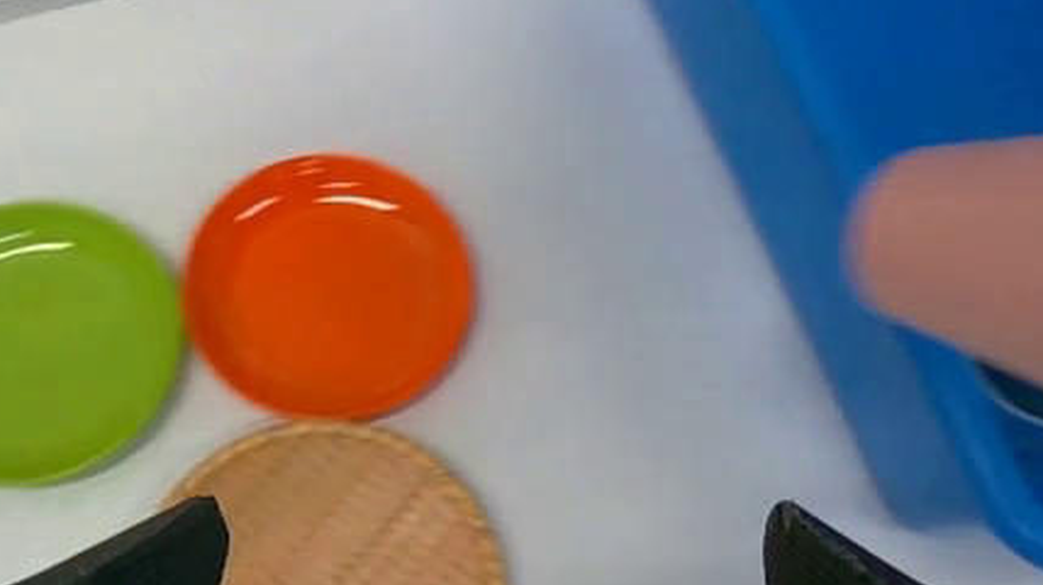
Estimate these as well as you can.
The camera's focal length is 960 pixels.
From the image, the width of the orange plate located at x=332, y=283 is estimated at 15 centimetres.
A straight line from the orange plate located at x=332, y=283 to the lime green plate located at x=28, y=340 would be 16 centimetres long.
